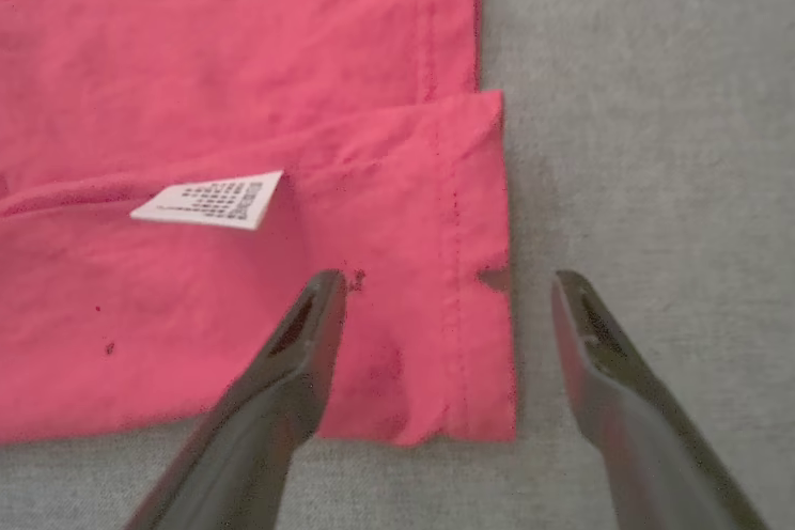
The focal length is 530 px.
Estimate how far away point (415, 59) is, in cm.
15.4
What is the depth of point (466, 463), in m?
0.132
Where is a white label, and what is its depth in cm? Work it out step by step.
Position in the image: (222, 203)
Edge pixels: (132, 217), (269, 199)
Size in the image = sqrt((269 - 132)^2 + (217 - 199)^2) = 138 px
Actual size ≈ 3.6 cm
Depth = focal length * actual size / size in the image = 530 * 3.6 / 138 = 13.8 cm
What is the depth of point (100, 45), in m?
0.164
